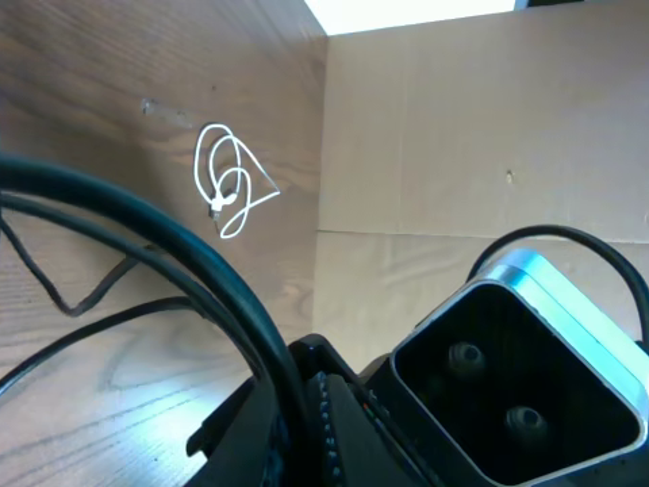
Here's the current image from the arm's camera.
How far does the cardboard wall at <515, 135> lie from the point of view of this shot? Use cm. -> 79.5 cm
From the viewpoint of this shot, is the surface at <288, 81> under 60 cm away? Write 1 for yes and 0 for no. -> 0
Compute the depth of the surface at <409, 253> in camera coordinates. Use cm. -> 86.2 cm
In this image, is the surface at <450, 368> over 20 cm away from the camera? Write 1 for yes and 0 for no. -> 0
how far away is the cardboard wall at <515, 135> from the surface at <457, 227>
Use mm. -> 190 mm
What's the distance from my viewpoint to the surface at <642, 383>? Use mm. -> 97 mm
